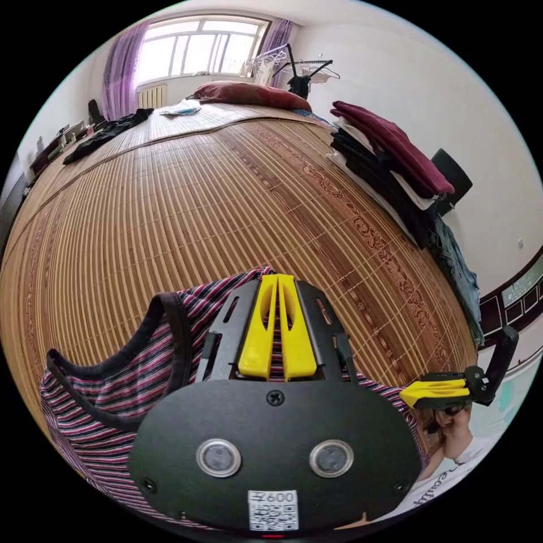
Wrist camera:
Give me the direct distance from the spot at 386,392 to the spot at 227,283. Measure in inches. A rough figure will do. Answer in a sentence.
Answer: I'd say 12 inches.
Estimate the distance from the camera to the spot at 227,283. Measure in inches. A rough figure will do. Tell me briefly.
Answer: Looks like 8 inches.
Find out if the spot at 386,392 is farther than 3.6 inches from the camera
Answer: yes
